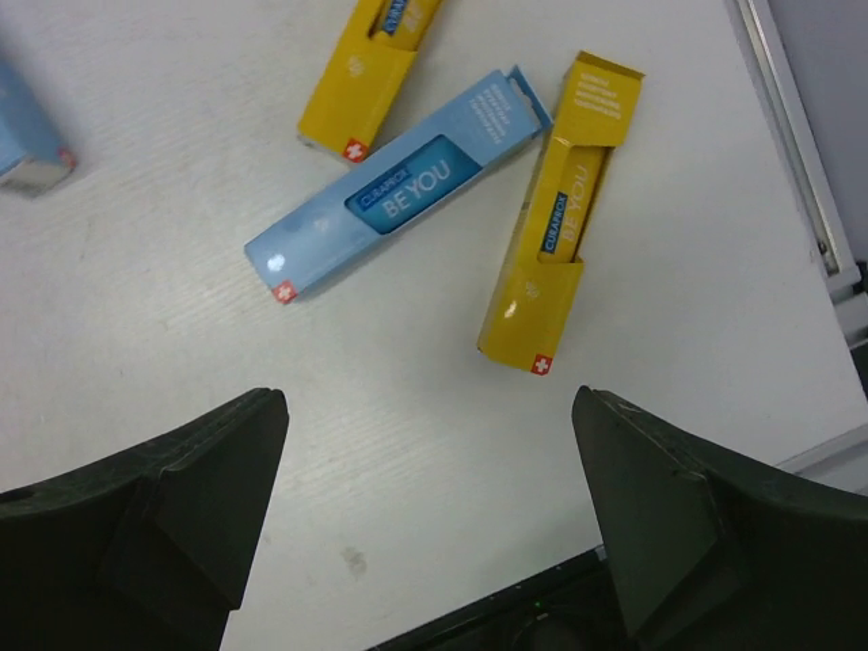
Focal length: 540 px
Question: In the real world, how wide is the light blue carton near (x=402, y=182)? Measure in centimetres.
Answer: Something like 4.1 cm.

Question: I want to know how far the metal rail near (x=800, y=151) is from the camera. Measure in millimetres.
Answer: Depth: 315 mm.

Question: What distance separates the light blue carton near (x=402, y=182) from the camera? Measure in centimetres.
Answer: Looks like 27.5 cm.

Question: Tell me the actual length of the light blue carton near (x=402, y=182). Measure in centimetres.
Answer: It's 17.1 cm long.

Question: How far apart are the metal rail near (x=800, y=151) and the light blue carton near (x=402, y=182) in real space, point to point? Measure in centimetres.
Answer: Approximately 24.1 cm.

